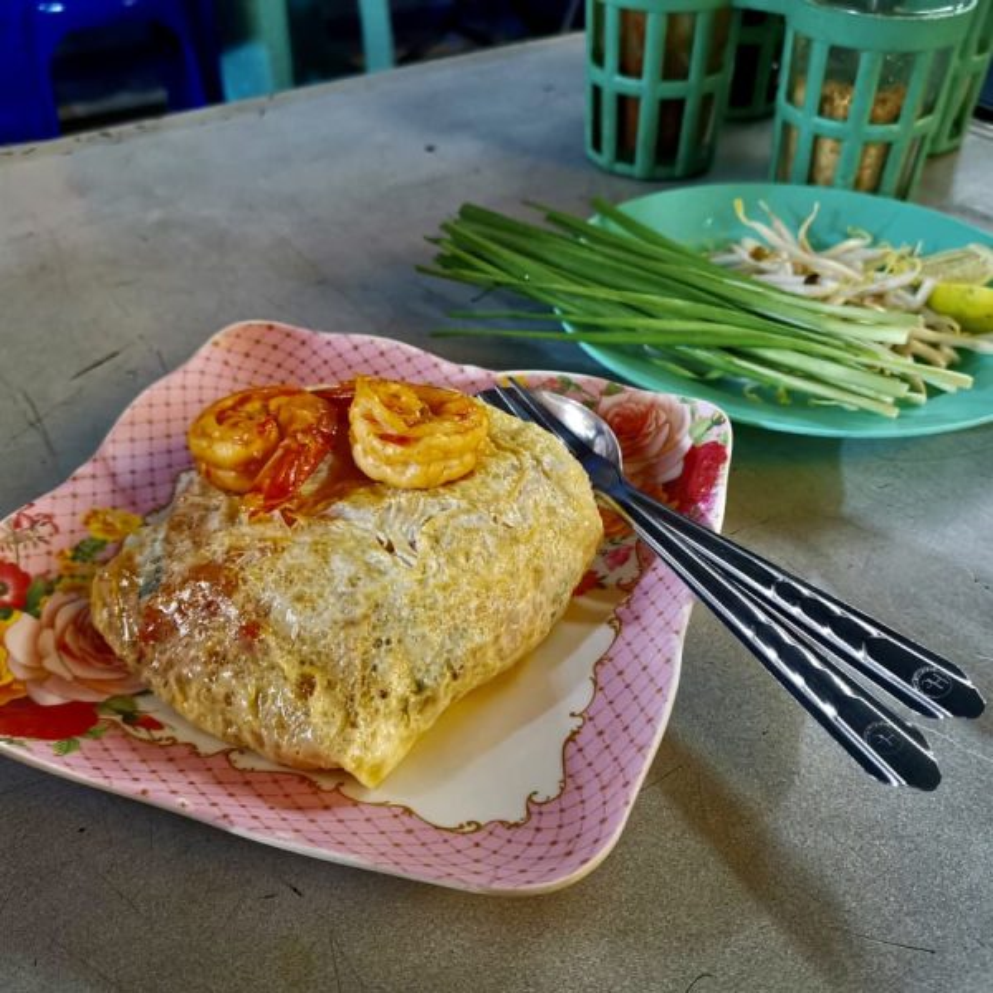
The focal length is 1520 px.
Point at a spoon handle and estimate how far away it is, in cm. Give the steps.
Location: (836, 624)
Edge pixels: (628, 492), (978, 714)
Size in pixels = √((978 − 628)² + (714 − 492)²) = 414 px
Real size ≈ 11.9 cm
Depth = focal length × real size ÷ size in pixels = 1520 × 11.9 ÷ 414 = 43.7 cm
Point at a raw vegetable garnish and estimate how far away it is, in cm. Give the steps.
Location: (685, 308)
Edge pixels: (437, 239), (964, 388)
Size in pixels = √((964 − 437)² + (388 − 239)²) = 548 px
Real size ≈ 21.5 cm
Depth = focal length × real size ÷ size in pixels = 1520 × 21.5 ÷ 548 = 59.6 cm
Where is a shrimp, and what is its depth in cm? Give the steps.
Location: (263, 442)
Edge pixels: (194, 459), (336, 422)
Size in pixels = √((336 − 194)² + (459 − 422)²) = 147 px
Real size ≈ 4.6 cm
Depth = focal length × real size ÷ size in pixels = 1520 × 4.6 ÷ 147 = 47.6 cm
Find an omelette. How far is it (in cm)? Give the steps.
Location: (350, 590)
Edge pixels: (126, 659), (598, 515)
Size in pixels = √((598 − 126)² + (659 − 515)²) = 493 px
Real size ≈ 14.4 cm
Depth = focal length × real size ÷ size in pixels = 1520 × 14.4 ÷ 493 = 44.4 cm
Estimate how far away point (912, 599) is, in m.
0.503
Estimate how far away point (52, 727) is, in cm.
42.5
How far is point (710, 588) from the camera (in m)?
0.448
